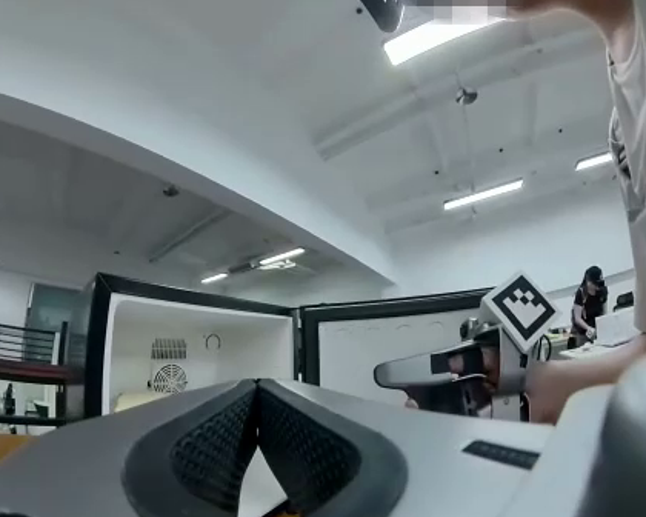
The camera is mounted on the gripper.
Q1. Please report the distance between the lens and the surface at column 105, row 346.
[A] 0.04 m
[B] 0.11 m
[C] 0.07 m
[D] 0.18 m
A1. D

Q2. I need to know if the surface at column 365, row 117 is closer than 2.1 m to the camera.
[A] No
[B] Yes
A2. A

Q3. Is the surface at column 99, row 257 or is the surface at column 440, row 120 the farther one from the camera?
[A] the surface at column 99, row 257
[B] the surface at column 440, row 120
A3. A

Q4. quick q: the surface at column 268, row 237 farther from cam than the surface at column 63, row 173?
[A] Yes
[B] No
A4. A

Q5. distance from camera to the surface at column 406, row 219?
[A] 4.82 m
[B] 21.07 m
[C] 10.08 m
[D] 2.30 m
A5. A

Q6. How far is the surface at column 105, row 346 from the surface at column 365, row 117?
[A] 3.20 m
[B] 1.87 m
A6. A

